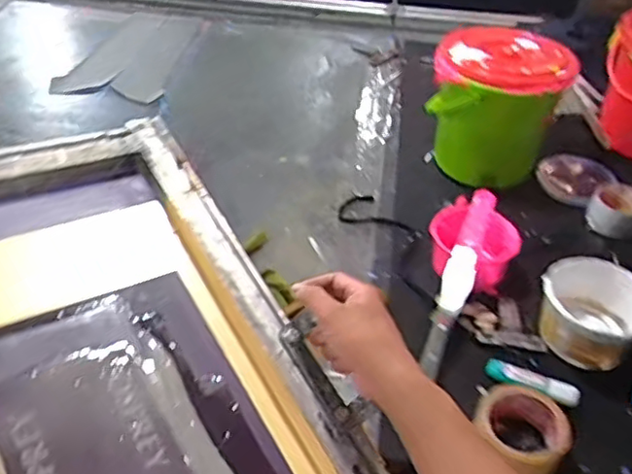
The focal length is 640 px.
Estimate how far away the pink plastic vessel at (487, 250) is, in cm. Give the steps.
Opposite edges: (433, 216), (518, 254)
Actual size ~ 13.0 cm
Size in pixels = sqrt((518 - 433)**2 + (254 - 216)**2) = 93 px
Distance = focal length * actual size / size in pixels = 640 * 13.0 / 93 = 89.5 cm
